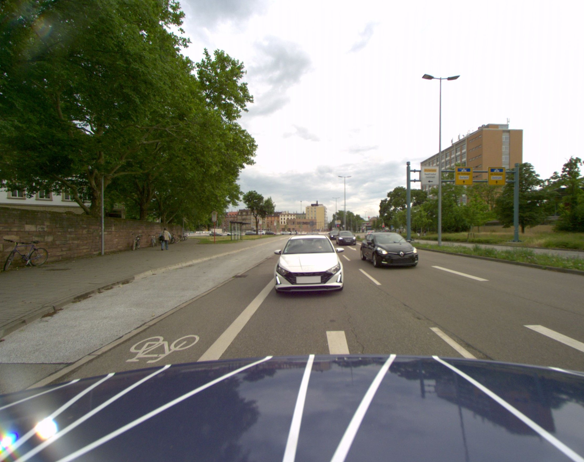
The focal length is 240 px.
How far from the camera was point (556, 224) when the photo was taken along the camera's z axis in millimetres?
33801

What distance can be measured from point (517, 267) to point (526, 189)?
121 ft

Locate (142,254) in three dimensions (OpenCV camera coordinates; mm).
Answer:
(-9152, 1496, 15761)

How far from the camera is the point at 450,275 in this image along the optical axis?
7.88 meters

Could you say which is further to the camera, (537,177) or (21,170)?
(537,177)

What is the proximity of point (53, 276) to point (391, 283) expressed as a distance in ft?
37.2

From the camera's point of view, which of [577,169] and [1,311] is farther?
[577,169]

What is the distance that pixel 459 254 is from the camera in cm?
1264

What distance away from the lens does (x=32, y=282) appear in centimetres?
794

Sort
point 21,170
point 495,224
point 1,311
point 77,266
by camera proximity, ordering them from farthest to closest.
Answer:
point 495,224, point 21,170, point 77,266, point 1,311

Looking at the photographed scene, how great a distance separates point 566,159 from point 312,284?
47113mm

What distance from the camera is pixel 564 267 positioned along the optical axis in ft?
23.3

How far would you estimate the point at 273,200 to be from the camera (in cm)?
6116

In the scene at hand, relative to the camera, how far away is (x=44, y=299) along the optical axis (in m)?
6.32

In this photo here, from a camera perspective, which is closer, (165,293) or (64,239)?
(165,293)

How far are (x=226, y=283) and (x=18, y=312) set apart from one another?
4540 millimetres

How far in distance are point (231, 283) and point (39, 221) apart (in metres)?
8.79

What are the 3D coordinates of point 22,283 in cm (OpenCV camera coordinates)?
(-800, 157, 793)

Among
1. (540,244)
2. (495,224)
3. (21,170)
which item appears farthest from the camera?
(495,224)

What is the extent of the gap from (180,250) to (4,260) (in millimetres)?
10088

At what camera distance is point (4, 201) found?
41380mm

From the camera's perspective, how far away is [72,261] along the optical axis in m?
12.5

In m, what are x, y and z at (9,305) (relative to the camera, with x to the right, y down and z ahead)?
(-6.12, 1.63, 5.81)
